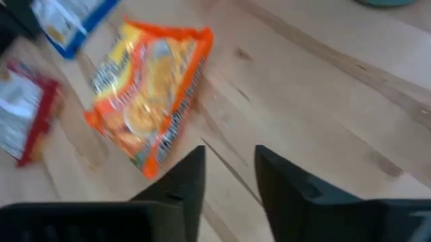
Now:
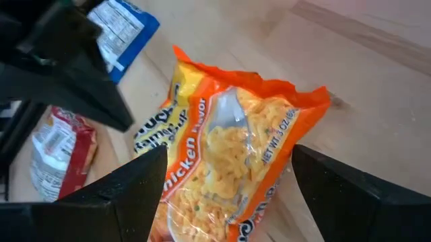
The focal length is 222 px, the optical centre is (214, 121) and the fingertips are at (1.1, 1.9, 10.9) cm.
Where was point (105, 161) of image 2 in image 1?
[71, 115]
